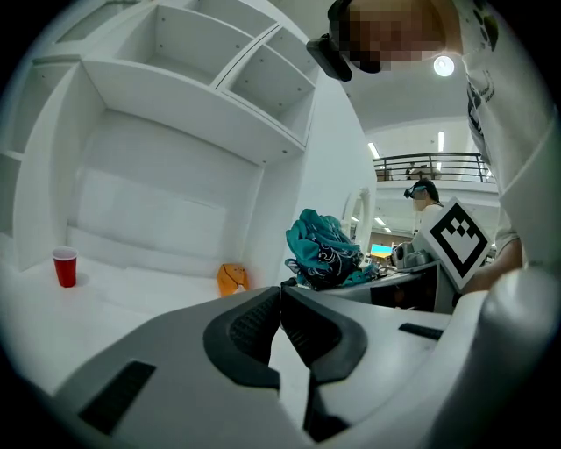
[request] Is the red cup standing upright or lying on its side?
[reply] Upright
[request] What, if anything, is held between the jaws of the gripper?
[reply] Nothing
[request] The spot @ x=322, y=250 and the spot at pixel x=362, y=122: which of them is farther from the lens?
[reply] The spot at pixel x=362, y=122.
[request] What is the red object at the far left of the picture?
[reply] A cup
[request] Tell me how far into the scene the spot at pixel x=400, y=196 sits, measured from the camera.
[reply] 318 cm.
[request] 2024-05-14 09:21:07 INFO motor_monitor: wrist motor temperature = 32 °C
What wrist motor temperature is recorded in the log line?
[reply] 32 °C
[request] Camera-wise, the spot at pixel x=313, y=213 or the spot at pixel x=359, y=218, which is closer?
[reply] The spot at pixel x=313, y=213.
